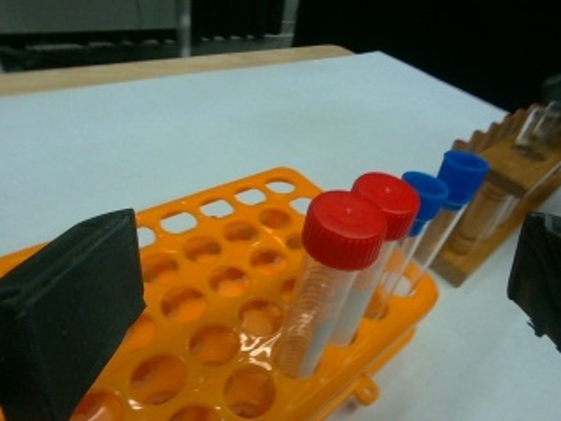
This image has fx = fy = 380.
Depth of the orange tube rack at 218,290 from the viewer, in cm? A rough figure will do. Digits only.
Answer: 17
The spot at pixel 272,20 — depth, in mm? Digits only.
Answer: 2507
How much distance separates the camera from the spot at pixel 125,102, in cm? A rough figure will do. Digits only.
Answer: 37
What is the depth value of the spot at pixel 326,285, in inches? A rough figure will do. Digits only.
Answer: 4
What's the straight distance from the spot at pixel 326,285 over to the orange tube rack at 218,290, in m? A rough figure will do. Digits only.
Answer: 0.08
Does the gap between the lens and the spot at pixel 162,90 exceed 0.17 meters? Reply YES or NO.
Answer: YES
